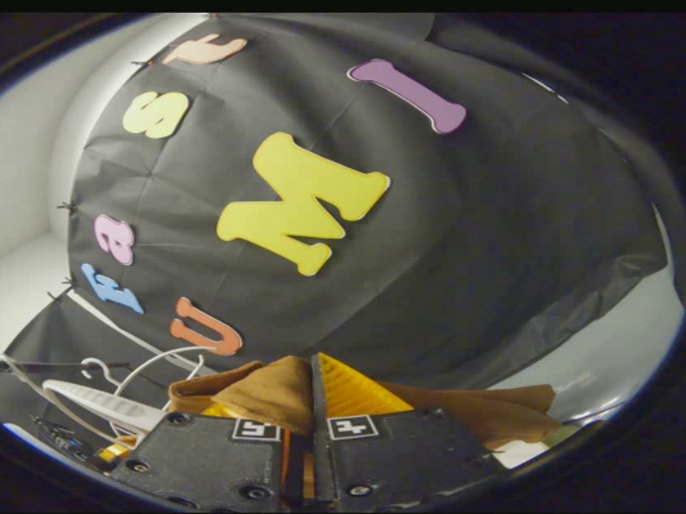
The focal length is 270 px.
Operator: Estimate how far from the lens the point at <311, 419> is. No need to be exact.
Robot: The z-distance from the camera to the point at <311, 419> is 8 cm.
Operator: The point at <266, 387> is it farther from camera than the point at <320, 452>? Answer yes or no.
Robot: yes
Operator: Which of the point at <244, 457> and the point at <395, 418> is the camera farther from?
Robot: Looking at the point at <244, 457> and the point at <395, 418>, the one further back is the point at <395, 418>.
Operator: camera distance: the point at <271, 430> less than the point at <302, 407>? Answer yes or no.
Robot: yes
